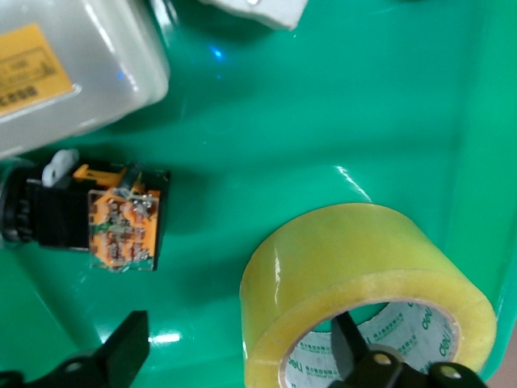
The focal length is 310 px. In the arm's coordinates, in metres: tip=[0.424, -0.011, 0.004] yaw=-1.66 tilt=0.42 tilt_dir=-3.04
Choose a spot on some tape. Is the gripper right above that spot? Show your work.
Tape: pixel (346, 259)
Going straight down, the gripper lands at: (240, 300)
Gap right in the picture ≈ 0.044 m
Gap up in the picture ≈ 0.052 m
Picture right, in the arm's axes = (cos(yaw), sin(yaw)) = (cos(-1.66), sin(-1.66)) = (-0.089, -0.996)
Picture up, in the arm's axes = (-sin(yaw), cos(yaw)) = (0.996, -0.089)
Move = gap right × picture right + gap up × picture up = 0.044 × (-0.089, -0.996) + 0.052 × (0.996, -0.089) = (0.048, -0.048) m
Target = tip + move = (0.424, -0.011) + (0.048, -0.048) = (0.472, -0.059) m
Length of the move = √(0.048² + (-0.048)²) = 0.068 m
Lined up (within 0.02 m)? 0.068 ≥ 0.02, so no
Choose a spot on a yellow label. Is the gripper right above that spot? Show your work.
Yellow label: pixel (48, 76)
Going straight down, the gripper lands at: (240, 300)
Gap right in the picture ≈ -0.039 m
Gap up in the picture ≈ 0.125 m
Picture right, in the arm's axes = (cos(yaw), sin(yaw)) = (cos(-1.66), sin(-1.66)) = (-0.089, -0.996)
Picture up, in the arm's axes = (-sin(yaw), cos(yaw)) = (0.996, -0.089)
Move = gap right × picture right + gap up × picture up = -0.039 × (-0.089, -0.996) + 0.125 × (0.996, -0.089) = (0.128, 0.028) m
Target = tip + move = (0.424, -0.011) + (0.128, 0.028) = (0.552, 0.017) m
Length of the move = √(0.128² + 0.028²) = 0.131 m
Lined up (within 0.02 m)? 0.131 ≥ 0.02, so no
